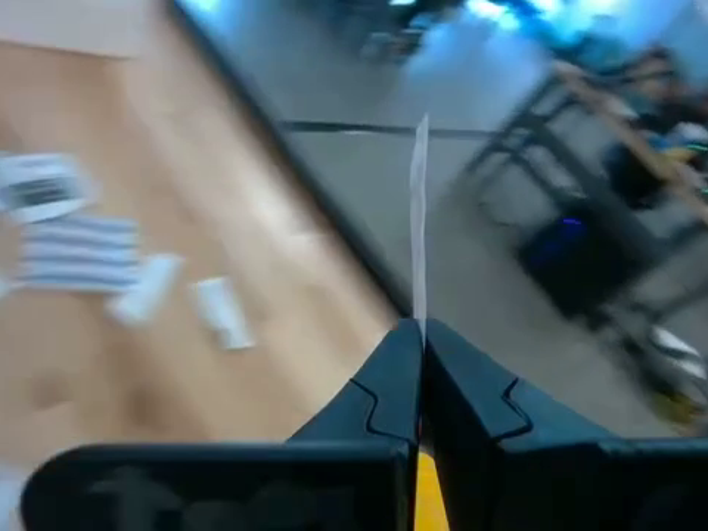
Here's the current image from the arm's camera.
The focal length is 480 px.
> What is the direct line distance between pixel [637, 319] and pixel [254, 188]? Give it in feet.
About 9.9 ft.
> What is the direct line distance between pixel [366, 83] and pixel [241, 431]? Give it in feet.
About 9.8 ft.
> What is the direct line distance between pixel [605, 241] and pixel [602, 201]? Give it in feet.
About 0.7 ft.
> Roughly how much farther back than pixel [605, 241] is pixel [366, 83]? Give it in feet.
I'd say 2.2 ft.
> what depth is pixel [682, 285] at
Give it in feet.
It's about 10.4 ft away.
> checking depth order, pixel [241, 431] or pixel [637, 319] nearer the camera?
Looks like pixel [241, 431].
